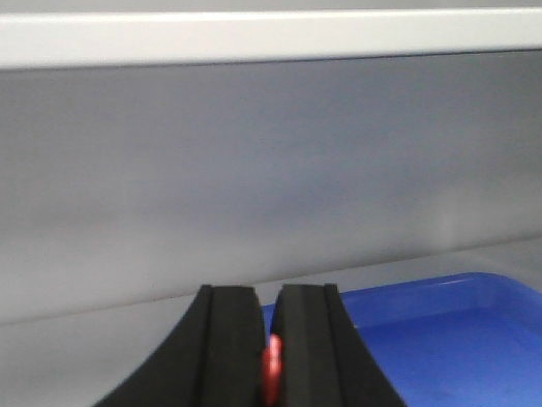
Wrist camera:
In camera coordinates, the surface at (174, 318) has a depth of 22 in.
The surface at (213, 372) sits 3 in from the camera.
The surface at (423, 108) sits 26 in from the camera.
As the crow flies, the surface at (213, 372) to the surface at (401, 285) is 19 in.
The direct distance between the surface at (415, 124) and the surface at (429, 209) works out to 5 in.
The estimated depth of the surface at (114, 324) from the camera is 22 in.
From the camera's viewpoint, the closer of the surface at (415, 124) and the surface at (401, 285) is the surface at (401, 285).
